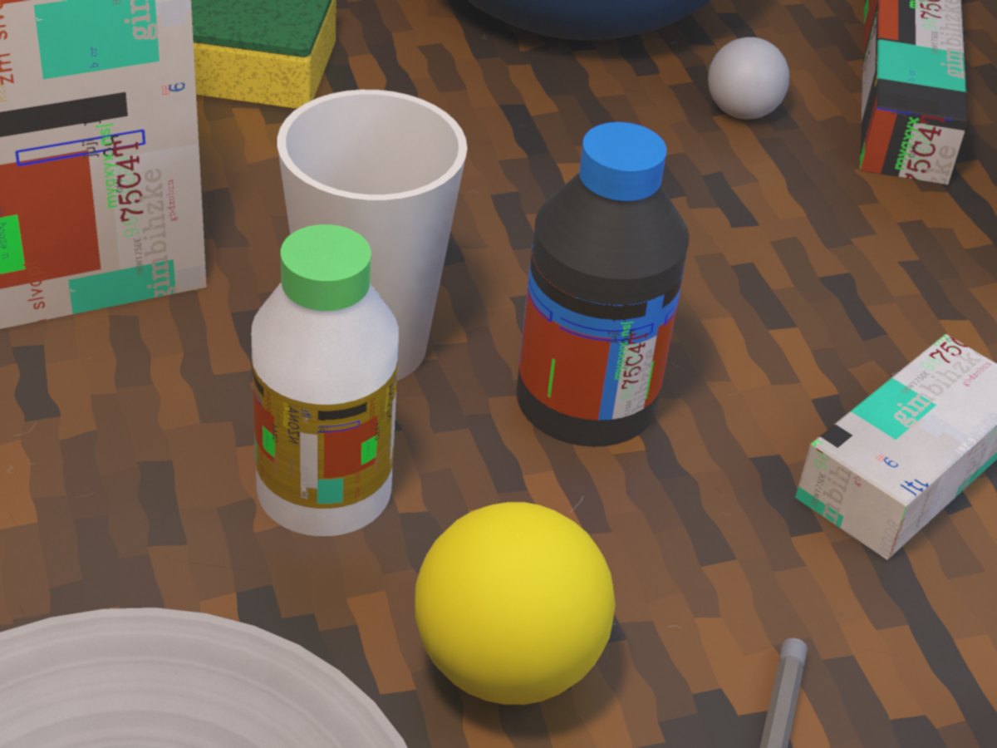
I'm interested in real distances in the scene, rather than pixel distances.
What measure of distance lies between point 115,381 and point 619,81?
323mm

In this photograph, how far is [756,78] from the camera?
82.0cm

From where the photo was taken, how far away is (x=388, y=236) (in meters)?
0.625

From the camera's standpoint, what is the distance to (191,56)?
25.41 inches

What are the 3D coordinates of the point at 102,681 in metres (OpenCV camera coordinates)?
(-0.130, 0.100, 0.557)

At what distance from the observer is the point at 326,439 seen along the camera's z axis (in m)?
0.592

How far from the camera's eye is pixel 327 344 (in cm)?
57.0

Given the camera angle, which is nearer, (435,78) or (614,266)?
(614,266)

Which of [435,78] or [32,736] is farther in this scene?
[435,78]

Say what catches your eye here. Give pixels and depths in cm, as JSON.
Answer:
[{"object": "ball", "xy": [748, 78], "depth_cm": 82.1}, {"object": "cup", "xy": [380, 162], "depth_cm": 67.8}]

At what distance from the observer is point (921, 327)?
29.15 inches

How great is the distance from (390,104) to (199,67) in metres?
0.188

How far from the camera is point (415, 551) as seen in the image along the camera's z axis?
0.624m

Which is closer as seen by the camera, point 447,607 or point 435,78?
point 447,607

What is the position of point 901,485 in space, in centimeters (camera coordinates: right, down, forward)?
(14.8, 4.1, 62.4)

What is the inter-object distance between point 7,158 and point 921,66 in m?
0.438

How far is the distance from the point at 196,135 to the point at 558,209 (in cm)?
15.3

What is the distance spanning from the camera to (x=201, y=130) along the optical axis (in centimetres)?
80.7
